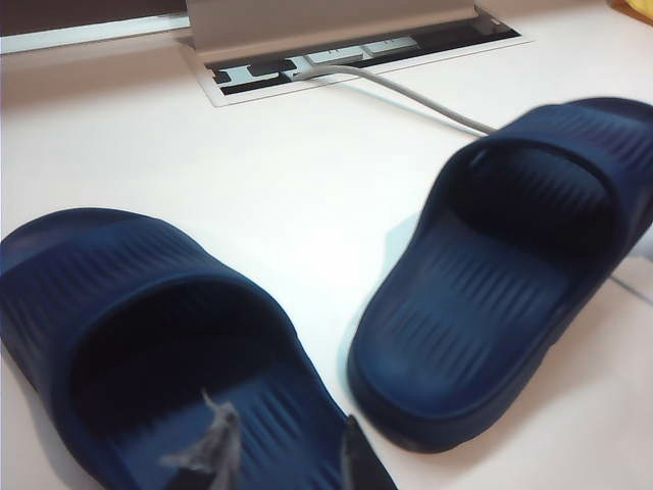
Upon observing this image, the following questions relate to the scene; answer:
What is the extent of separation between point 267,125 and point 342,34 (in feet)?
0.64

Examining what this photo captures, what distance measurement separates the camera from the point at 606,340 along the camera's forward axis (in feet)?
0.95

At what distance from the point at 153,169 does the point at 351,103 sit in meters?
0.19

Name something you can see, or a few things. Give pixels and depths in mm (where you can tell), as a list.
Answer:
- recessed socket box (348,61): 488 mm
- grey cable (408,91)

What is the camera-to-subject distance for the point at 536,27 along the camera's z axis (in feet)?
1.90

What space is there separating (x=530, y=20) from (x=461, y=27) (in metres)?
0.10

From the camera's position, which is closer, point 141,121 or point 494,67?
point 141,121

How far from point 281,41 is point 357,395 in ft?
1.33

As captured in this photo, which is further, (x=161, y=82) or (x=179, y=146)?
(x=161, y=82)

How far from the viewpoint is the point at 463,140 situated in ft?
1.35

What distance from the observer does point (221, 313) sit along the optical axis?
0.25 meters

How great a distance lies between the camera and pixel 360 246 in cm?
32.0

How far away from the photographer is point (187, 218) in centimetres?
32.5

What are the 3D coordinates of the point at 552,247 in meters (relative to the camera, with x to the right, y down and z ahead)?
(0.133, 0.001, 0.284)

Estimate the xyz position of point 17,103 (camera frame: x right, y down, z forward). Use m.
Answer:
(-0.271, -0.122, 0.396)

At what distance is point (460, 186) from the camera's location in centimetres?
29.5

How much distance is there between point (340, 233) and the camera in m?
0.33
